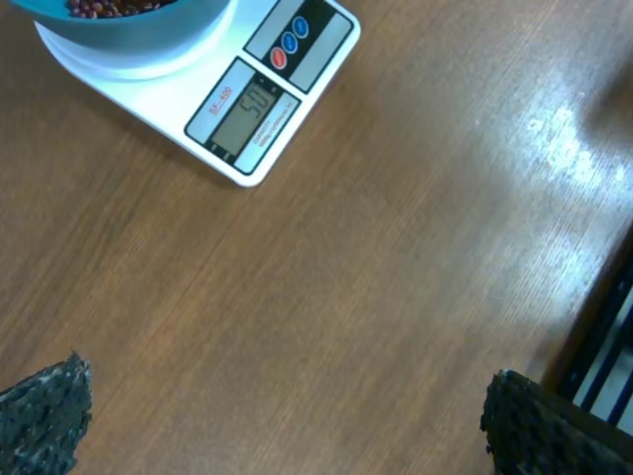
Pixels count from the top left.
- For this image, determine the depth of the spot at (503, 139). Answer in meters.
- About 0.337 meters.
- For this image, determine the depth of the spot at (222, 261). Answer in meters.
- About 0.302 meters.
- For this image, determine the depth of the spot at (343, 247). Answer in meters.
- About 0.313 meters.
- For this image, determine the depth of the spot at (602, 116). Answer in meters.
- About 0.348 meters.
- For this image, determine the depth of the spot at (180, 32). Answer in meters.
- About 0.252 meters.
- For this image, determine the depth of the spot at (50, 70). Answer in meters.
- About 0.306 meters.
